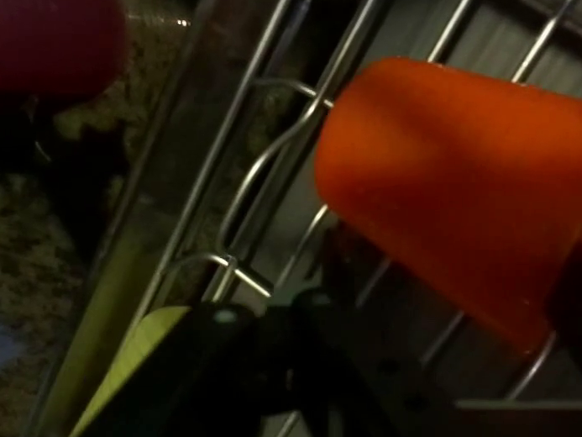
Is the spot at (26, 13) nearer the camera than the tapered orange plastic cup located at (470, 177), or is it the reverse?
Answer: the tapered orange plastic cup located at (470, 177)
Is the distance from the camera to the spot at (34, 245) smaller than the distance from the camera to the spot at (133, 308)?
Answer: nope
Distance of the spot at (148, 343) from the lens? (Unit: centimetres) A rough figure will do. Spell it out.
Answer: twenty-five centimetres
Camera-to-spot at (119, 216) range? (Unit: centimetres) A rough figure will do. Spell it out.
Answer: twenty-two centimetres
